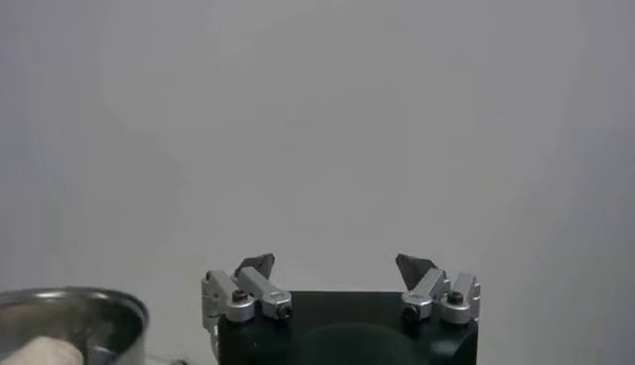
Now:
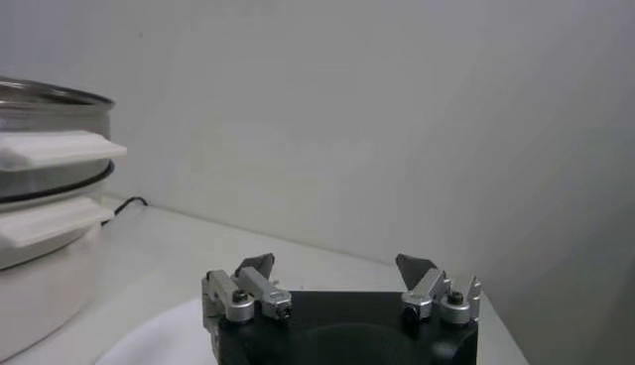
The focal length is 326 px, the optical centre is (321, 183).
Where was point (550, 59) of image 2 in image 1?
[613, 170]
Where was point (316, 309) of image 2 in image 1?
on the gripper
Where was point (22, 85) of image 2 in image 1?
[67, 294]
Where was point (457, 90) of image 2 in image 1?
[512, 216]
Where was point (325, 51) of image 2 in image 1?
[359, 191]
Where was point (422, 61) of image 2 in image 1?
[465, 191]
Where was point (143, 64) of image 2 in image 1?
[181, 222]
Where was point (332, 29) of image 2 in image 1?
[363, 169]
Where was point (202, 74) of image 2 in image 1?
[238, 226]
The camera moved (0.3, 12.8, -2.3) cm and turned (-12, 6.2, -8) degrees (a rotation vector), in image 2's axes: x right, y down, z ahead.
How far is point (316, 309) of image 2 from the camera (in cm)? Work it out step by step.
Same point in image 1: it moves with the camera, so can't triangulate
Depth ≈ 15.2 cm
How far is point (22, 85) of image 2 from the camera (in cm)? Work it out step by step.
Same point in image 1: (67, 294)
Lens distortion: small
With the camera's turn undone = (67, 294) rotated by (12, -6.2, 8) degrees = (7, 189)
Shift in y = 189 − 85 = 104 px
Pixels from centre = 189 − 183 = 6 px
Depth = (focal length × move down − pixels from centre × move ahead) / shift = (326 × 12.8 − 6 × (-2.3)) / 104 = (4172.8 − (-13.8)) / 104 = 4186.6 / 104 = 40.3 cm
